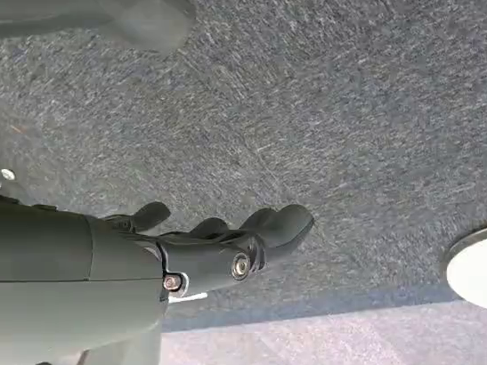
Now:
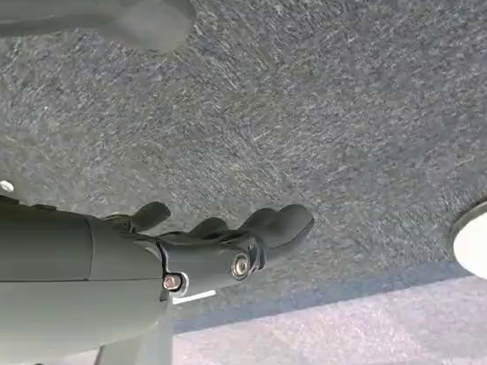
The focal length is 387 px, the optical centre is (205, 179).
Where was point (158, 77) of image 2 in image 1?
[167, 81]
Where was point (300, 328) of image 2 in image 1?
[288, 337]
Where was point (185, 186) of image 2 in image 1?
[185, 189]
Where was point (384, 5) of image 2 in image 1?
[397, 30]
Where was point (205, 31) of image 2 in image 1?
[217, 40]
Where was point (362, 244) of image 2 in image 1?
[357, 260]
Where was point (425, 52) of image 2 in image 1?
[434, 78]
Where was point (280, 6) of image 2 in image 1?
[294, 22]
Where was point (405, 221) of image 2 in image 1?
[401, 241]
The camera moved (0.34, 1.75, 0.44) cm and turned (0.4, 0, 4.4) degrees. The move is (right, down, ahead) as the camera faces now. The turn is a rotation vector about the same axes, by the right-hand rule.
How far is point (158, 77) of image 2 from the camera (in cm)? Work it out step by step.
Match in image 1: (167, 81)
Lens distortion: small
Corrected for the turn = (167, 81) rotated by (-0.4, 0, -4.4) degrees = (160, 87)
Parallax in y = 87 - 77 = 10 px
Pixels from centre = 87 - 179 = -92 px
Depth = (focal length * move down - pixels from centre * move ahead) / parallax = (387 * 1.75 - (-92) * 0.44) / 10 = (677.25 - (-40.48)) / 10 = 717.73 / 10 = 71.8 cm
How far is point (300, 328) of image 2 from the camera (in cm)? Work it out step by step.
Match in image 1: (288, 337)
Lens distortion: small
Corrected for the turn = (288, 337) rotated by (-0.4, 0, -4.4) degrees = (300, 333)
Parallax in y = 333 - 328 = 5 px, too small to triangulate
Depth: about 122.8 cm
